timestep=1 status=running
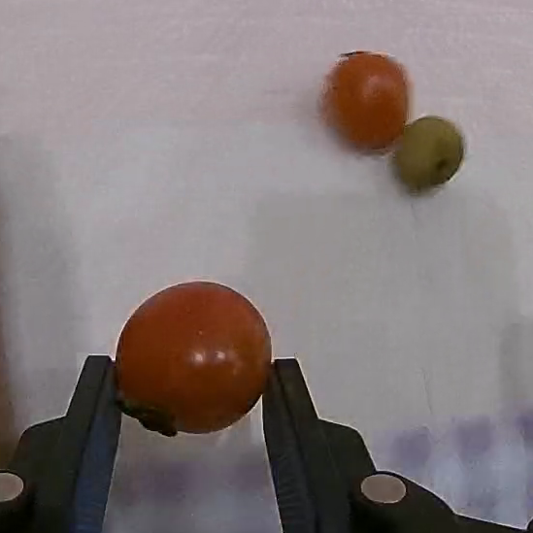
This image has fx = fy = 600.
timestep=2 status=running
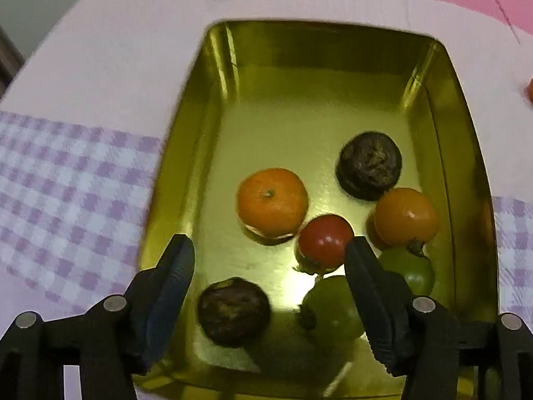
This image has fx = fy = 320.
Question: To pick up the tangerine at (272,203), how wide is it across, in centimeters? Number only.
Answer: 3.9

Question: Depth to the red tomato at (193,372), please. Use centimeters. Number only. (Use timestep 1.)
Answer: 11.1

